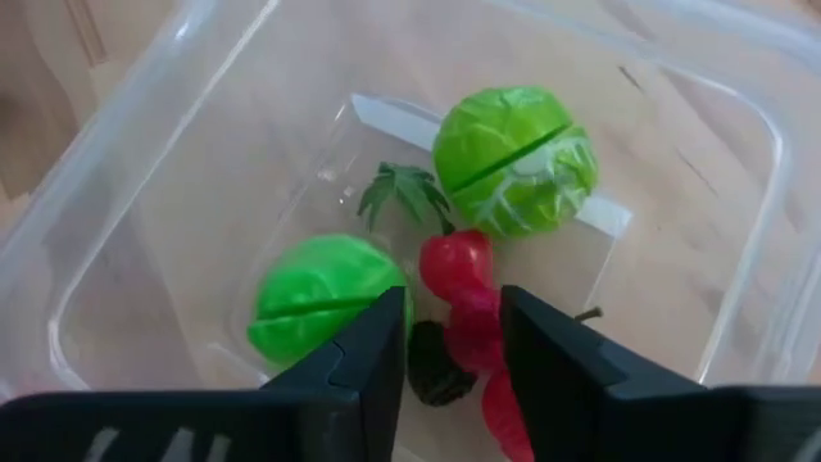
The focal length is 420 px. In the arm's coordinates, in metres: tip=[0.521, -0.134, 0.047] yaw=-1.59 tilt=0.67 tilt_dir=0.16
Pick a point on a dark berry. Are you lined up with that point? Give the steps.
Dark berry: at (436, 367)
Going straight down, the gripper lands at: (460, 310)
Offset right in the picture ≈ -0.008 m
Offset up in the picture ≈ -0.016 m
Picture right, in the arm's axes = (cos(yaw), sin(yaw)) = (cos(-1.59), sin(-1.59)) = (-0.019, -1.000)
Picture up, in the arm's axes = (-sin(yaw), cos(yaw)) = (1.000, -0.019)
Move = offset right * picture right + offset up * picture up = -0.008 * (-0.019, -1.000) + (-0.016) * (1.000, -0.019) = (-0.016, 0.008) m
Target = tip + move = (0.521, -0.134) + (-0.016, 0.008) = (0.505, -0.126) m
Length of the move = sqrt((-0.016)^2 + 0.008^2) = 0.018 m
Lined up (within 0.02 m)? 0.018 < 0.02, so yes
